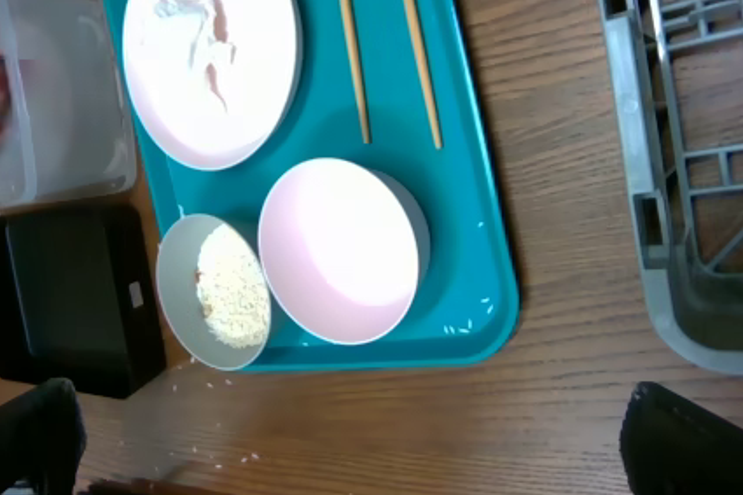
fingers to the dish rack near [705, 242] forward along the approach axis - 17.8 cm.
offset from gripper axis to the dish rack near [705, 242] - 17.7 cm right, then 6.3 cm down.
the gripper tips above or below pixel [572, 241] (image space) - Below.
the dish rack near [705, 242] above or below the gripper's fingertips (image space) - Above.
